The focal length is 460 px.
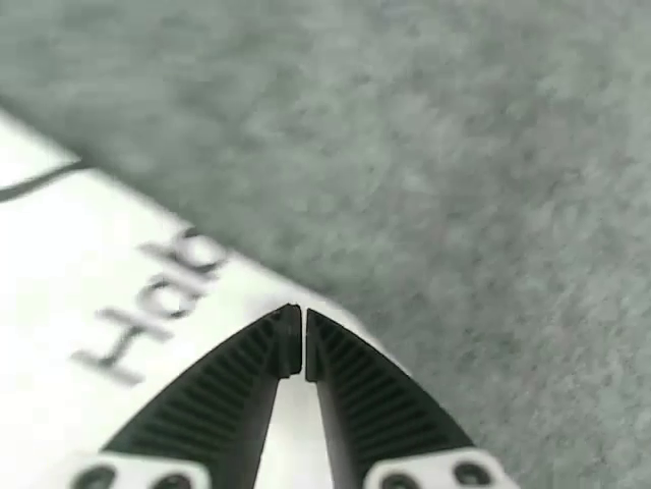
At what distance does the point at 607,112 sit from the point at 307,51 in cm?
10.1

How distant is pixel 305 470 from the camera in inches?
5.69

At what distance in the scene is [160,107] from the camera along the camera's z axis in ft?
0.374

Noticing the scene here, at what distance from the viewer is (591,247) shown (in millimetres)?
159

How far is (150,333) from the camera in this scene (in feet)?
0.407

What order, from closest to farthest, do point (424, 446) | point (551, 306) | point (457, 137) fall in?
point (424, 446), point (457, 137), point (551, 306)

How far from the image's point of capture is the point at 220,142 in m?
0.119

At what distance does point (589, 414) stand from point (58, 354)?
0.179 meters

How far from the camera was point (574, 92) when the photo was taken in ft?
0.479

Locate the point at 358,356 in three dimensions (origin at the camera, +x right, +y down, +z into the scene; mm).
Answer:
(5, 26, 109)

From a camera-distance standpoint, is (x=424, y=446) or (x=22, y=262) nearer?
(x=424, y=446)

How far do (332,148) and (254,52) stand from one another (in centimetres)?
3.1

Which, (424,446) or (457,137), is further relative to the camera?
(457,137)

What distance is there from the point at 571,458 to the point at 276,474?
4.46 inches

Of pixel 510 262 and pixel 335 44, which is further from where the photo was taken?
pixel 510 262

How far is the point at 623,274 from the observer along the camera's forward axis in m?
0.165

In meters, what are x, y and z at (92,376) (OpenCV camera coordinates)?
(-0.065, 0.035, 0.122)

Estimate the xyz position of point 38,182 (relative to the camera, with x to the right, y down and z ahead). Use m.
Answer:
(-0.071, -0.015, 0.110)

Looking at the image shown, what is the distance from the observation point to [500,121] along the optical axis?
0.461 ft

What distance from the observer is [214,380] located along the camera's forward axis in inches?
3.89

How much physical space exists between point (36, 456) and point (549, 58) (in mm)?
186

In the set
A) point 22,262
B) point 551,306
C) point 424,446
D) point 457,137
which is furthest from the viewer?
point 551,306

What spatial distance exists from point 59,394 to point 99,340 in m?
0.018
